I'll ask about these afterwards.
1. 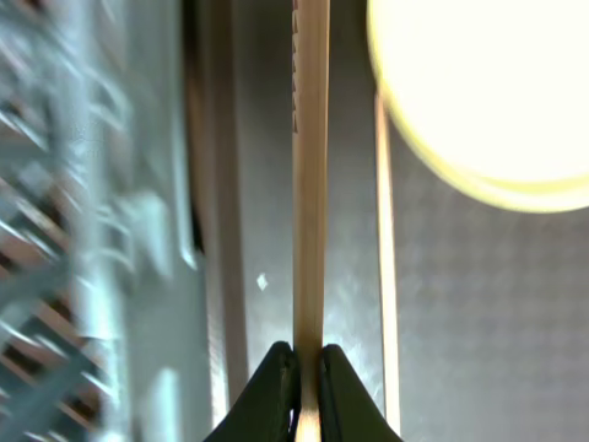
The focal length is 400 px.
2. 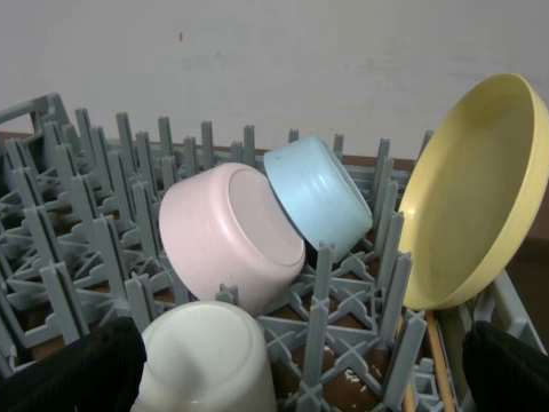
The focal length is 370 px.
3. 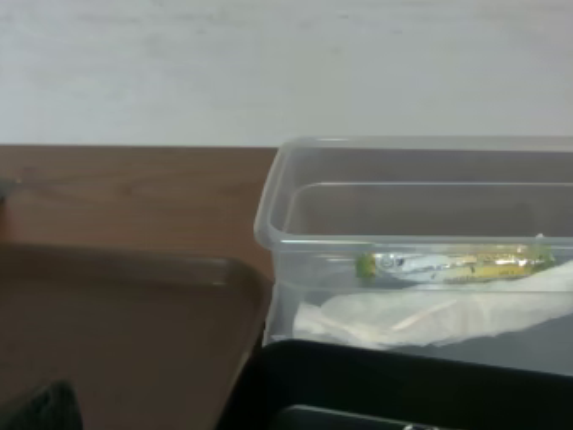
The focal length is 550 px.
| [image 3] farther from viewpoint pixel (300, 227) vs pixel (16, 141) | pixel (16, 141) |
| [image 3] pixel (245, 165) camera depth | 59 cm |
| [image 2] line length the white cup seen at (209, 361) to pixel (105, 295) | 19 cm |
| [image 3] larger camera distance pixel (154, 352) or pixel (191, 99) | pixel (191, 99) |
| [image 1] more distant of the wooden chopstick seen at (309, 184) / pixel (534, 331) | pixel (534, 331) |
